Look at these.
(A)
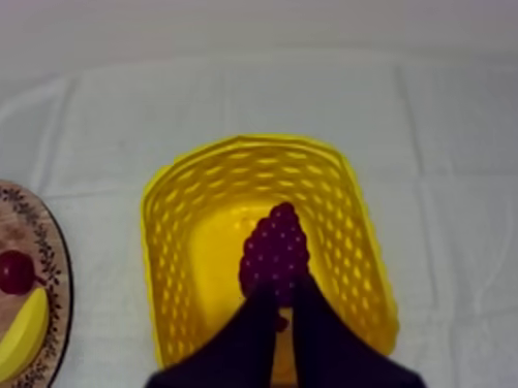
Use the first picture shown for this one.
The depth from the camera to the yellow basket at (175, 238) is 14.7 in.
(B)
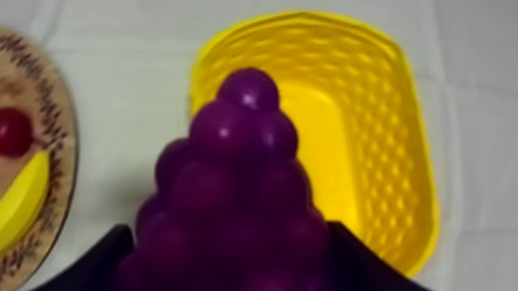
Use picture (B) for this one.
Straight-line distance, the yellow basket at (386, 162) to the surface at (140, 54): 10.3 in.
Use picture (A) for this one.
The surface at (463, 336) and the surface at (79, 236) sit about 16.7 in from each other.
